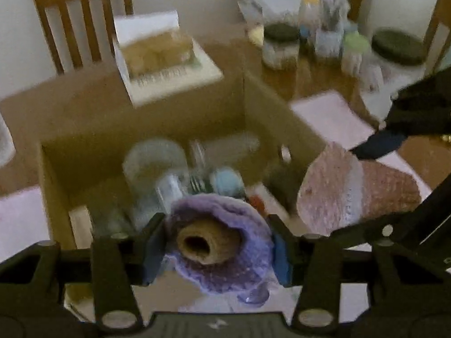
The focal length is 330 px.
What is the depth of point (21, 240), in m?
0.369
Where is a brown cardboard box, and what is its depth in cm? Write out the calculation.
Location: (167, 49)
Edge pixels: (125, 62), (192, 41)
Size in pixels = sqrt((192 - 125)^2 + (62 - 41)^2) = 70 px
Real size ≈ 12.7 cm
Distance = focal length * real size / size in pixels = 330 * 12.7 / 70 = 59.9 cm
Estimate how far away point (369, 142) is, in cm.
23.2
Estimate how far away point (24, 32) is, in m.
1.115
